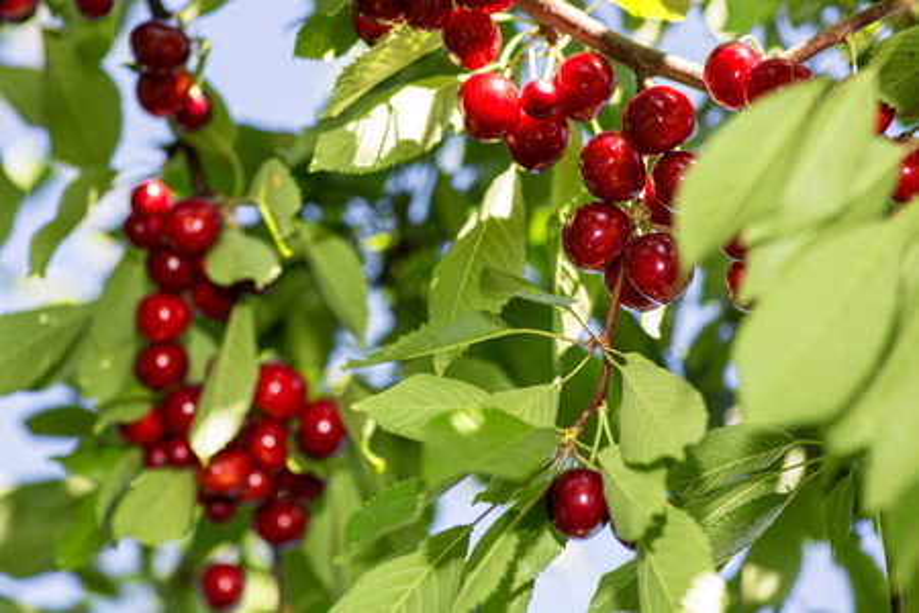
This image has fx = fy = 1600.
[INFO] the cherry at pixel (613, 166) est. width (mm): 18
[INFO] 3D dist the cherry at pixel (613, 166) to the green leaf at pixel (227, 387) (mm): 201
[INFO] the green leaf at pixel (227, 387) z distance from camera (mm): 559
